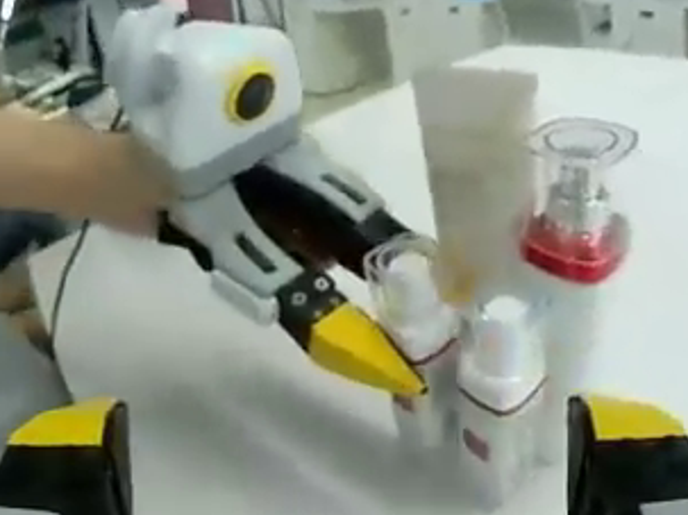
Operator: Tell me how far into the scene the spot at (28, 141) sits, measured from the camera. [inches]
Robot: Its depth is about 9.5 in.
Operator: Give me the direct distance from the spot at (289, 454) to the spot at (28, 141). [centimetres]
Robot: That's roughly 24.4 cm.
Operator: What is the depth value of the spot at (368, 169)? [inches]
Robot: Looks like 23.3 in.
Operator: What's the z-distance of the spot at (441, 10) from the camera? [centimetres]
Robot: Close to 251.7 cm.
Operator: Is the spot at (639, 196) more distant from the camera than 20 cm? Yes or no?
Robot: Yes
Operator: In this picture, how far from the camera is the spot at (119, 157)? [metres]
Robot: 0.244 m, roughly.
